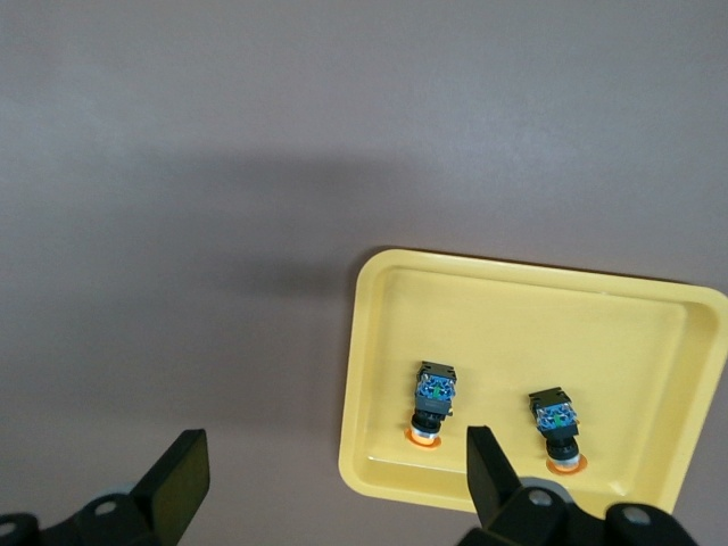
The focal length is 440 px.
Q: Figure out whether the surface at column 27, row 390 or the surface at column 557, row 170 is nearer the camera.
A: the surface at column 557, row 170
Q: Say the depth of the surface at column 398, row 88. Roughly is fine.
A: about 38 cm
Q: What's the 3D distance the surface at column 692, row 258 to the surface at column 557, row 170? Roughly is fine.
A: about 15 cm
